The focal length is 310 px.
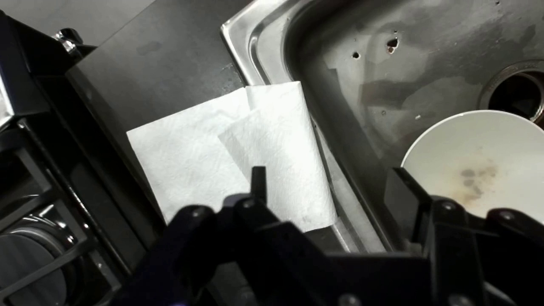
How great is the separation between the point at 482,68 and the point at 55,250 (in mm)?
550

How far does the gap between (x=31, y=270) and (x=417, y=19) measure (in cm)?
54.1

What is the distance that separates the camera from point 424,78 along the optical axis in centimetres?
41.7

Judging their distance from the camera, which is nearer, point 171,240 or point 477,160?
point 171,240

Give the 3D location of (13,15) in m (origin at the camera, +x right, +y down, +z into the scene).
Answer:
(-1.097, -0.584, 1.321)

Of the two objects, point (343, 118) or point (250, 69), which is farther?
point (343, 118)

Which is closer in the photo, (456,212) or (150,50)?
(456,212)

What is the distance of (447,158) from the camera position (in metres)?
0.401

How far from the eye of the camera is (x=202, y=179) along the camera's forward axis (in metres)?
0.365

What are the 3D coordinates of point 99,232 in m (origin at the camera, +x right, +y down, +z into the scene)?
(-0.178, 0.082, 0.321)

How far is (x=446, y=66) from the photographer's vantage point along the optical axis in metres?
0.410

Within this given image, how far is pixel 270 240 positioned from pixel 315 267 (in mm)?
17

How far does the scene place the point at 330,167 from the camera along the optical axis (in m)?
0.332

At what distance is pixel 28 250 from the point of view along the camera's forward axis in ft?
1.100

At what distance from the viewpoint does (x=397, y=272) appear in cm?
9.0

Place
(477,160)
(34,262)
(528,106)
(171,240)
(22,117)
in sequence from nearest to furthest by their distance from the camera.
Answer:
1. (171,240)
2. (22,117)
3. (34,262)
4. (477,160)
5. (528,106)

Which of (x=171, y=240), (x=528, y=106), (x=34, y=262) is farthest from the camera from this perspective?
(x=528, y=106)

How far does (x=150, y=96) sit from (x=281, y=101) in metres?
0.156

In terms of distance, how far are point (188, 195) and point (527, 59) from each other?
1.496 ft

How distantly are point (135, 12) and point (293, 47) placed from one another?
3.753 ft

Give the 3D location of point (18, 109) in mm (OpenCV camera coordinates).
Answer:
(-252, -43, 308)

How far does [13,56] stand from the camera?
1.088 ft

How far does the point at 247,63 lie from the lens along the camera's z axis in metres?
0.319
